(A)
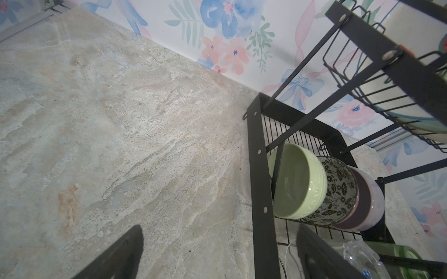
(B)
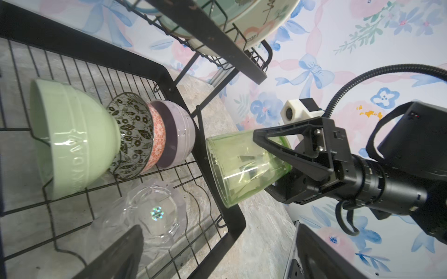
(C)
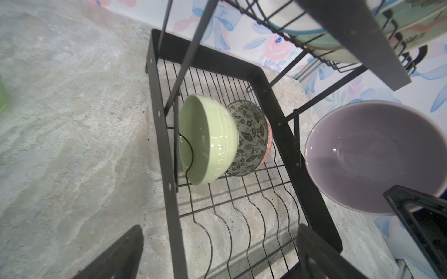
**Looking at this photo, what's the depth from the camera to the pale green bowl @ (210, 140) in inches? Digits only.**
6.5

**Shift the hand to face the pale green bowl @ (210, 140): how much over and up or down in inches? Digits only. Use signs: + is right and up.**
-0.3, 0.6

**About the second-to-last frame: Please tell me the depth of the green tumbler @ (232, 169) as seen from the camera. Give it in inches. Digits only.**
6.4

